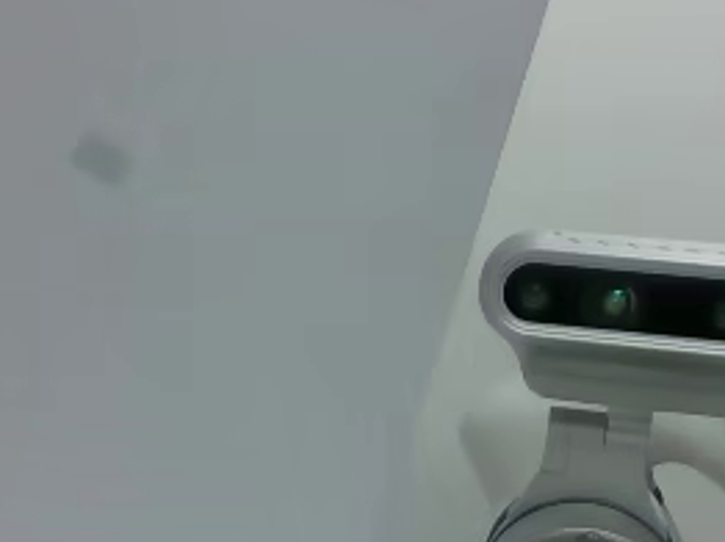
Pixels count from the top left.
Relative to the camera, point [197, 225] sits at a depth of 90.7cm.
Relative to the camera, point [286, 29] sits at a depth of 90.7cm.
Relative to the camera, point [283, 286] sits at a depth of 90.2cm.
Relative to the camera, point [374, 507] sits at a depth of 89.4cm.
Relative to the camera, point [258, 266] sits at a depth of 90.3cm.
